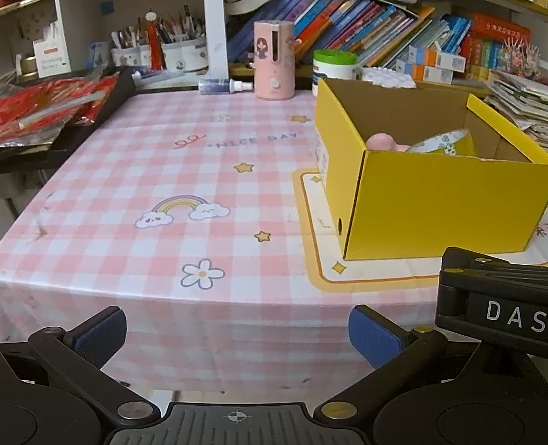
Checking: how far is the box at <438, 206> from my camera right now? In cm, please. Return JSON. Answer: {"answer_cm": 29.9}
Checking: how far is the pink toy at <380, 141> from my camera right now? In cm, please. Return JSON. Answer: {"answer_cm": 42.1}
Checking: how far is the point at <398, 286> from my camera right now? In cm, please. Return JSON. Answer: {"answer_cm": 31.4}
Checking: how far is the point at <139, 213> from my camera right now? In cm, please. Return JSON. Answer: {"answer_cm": 39.0}
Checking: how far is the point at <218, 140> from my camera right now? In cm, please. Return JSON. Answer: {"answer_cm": 54.6}
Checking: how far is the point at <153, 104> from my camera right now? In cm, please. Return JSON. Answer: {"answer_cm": 69.6}
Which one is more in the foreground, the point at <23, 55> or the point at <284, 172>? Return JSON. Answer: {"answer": "point at <284, 172>"}
